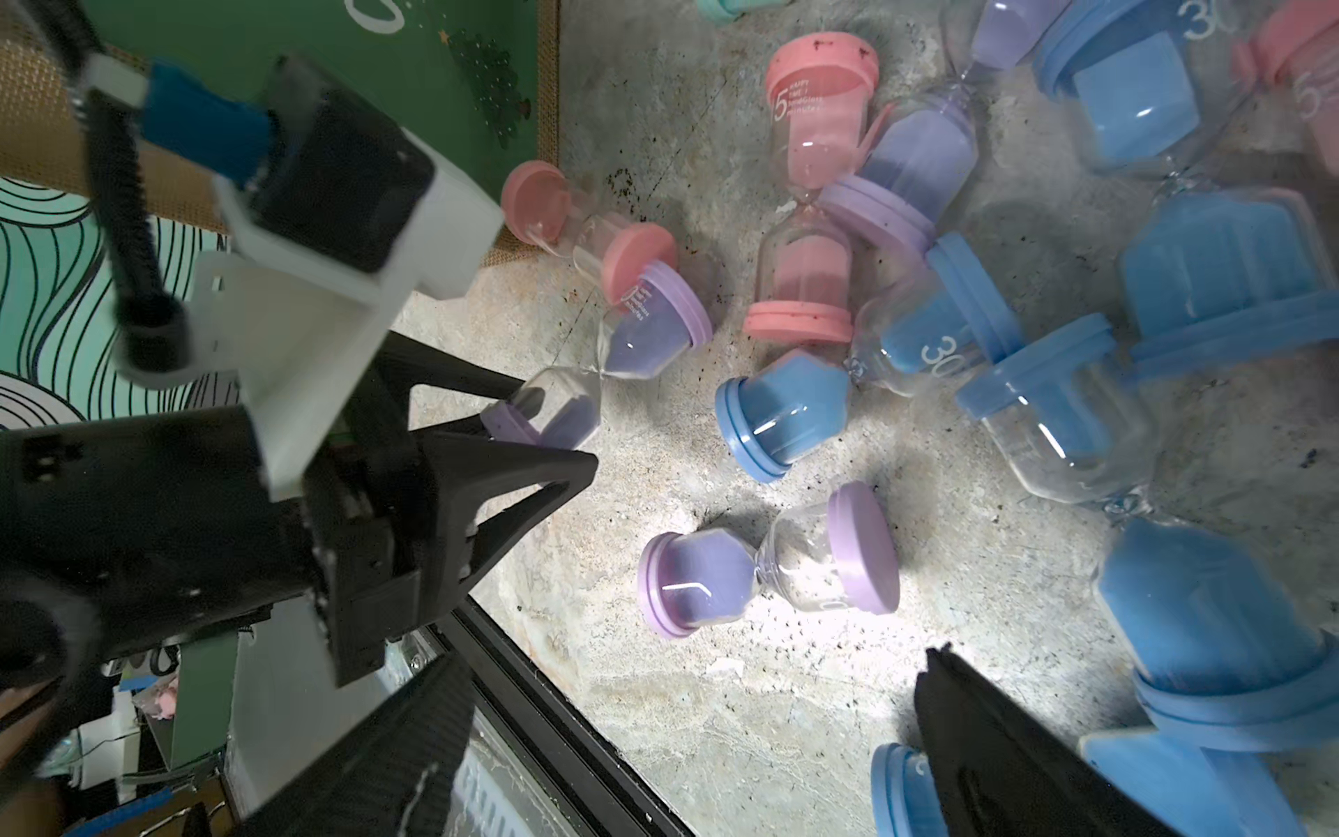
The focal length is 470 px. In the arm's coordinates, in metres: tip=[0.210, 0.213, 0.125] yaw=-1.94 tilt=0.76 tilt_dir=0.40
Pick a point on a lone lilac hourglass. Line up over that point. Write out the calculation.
Lone lilac hourglass: at (769, 564)
Spot straight below the gripper: (819, 579)
Offset right in the picture ≈ -0.020 m
Offset up in the picture ≈ 0.002 m
Picture right, in the arm's axes = (cos(yaw), sin(yaw)) = (cos(-1.94), sin(-1.94)) = (-0.361, -0.933)
Picture up, in the arm's axes = (-sin(yaw), cos(yaw)) = (0.933, -0.361)
Move = offset right · picture right + offset up · picture up = -0.020 · (-0.361, -0.933) + 0.002 · (0.933, -0.361) = (0.009, 0.018) m
Target = tip + move = (0.210, 0.213) + (0.009, 0.018) = (0.219, 0.231) m
Distance to move = √(0.009² + 0.018²) = 0.02012 m
Lined up before the move (within 0.02 m)? 0.02012 ≥ 0.02, so no
